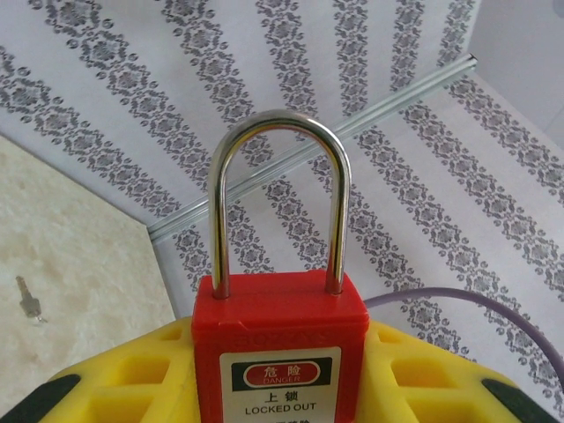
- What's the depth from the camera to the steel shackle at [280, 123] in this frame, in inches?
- Around 3.2 inches.
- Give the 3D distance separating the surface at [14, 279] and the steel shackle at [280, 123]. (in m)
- roughly 0.459 metres
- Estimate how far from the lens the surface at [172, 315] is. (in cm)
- Depth: 74.9 centimetres.
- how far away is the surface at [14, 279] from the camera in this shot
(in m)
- It's 0.405 metres away.
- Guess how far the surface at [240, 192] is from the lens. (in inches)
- It's about 35.5 inches away.
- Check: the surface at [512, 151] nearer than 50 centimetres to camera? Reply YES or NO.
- NO
